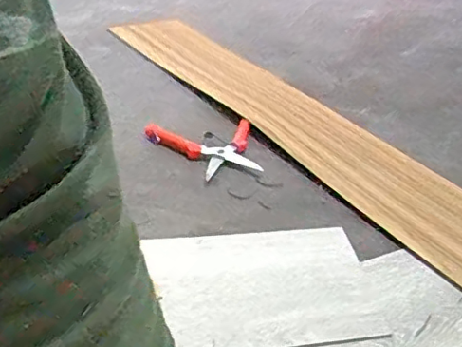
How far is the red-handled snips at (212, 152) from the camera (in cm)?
71.9
